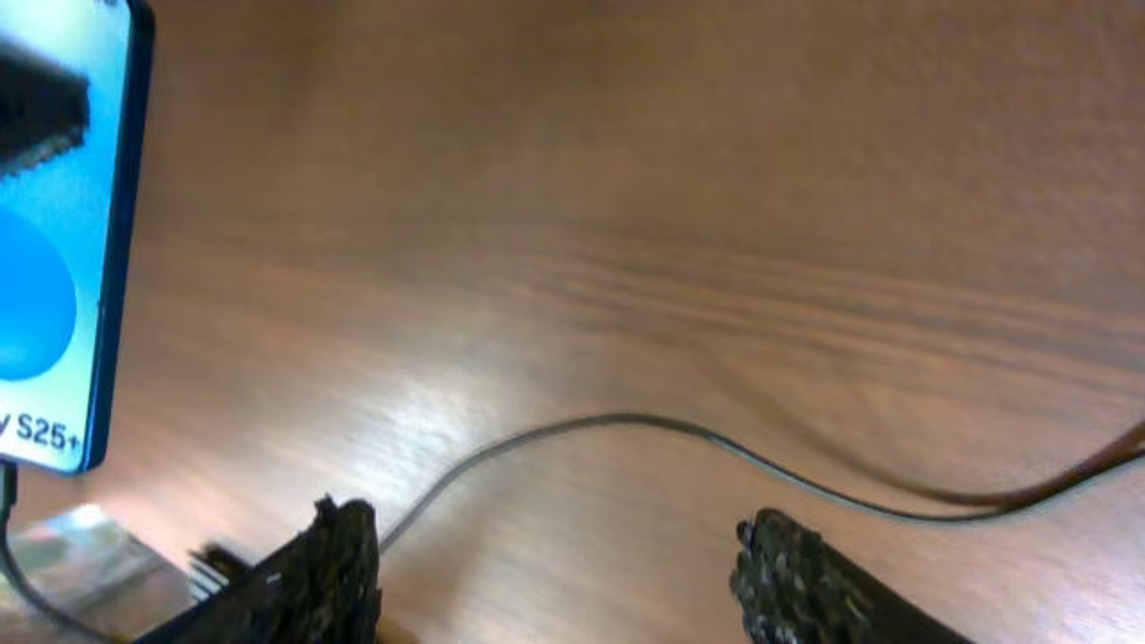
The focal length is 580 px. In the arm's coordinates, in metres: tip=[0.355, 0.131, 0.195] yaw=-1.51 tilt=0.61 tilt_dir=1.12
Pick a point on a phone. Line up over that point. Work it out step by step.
Phone: pixel (77, 43)
Where the gripper would land: (801, 343)
Offset right in the image ≈ -0.173 m
Offset up in the image ≈ 0.104 m
Image right, in the arm's axes = (cos(yaw), sin(yaw)) = (cos(-1.51), sin(-1.51)) = (0.061, -0.998)
Image up, in the arm's axes = (-sin(yaw), cos(yaw)) = (0.998, 0.061)
Move = offset right × image right + offset up × image up = -0.173 × (0.061, -0.998) + 0.104 × (0.998, 0.061) = (0.093, 0.179) m
New position = tip + move = (0.355, 0.131) + (0.093, 0.179) = (0.448, 0.310) m
Length of the move = √(0.093² + 0.179²) = 0.202 m
Lined up before moving (within 0.02 m)? 0.202 ≥ 0.02, so no
